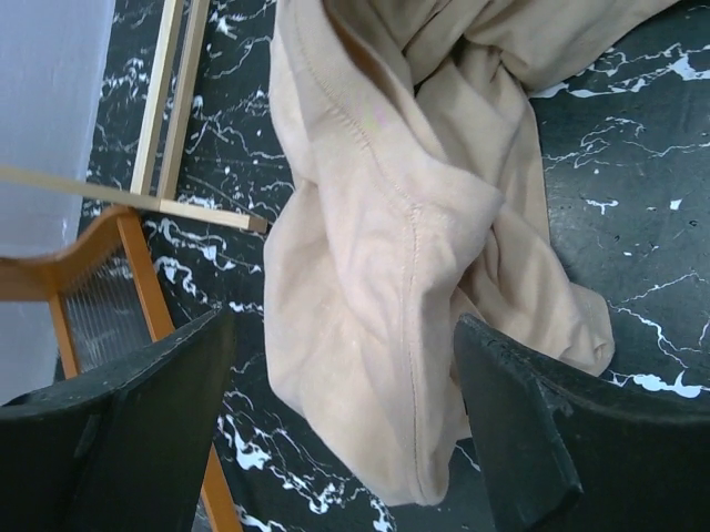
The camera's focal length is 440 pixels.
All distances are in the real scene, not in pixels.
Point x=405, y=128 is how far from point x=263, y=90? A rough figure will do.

9 in

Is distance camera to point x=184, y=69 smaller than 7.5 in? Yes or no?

no

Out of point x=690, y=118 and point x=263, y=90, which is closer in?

point x=690, y=118

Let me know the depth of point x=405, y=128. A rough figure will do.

8 in

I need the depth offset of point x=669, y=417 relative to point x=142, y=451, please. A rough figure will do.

-1 in

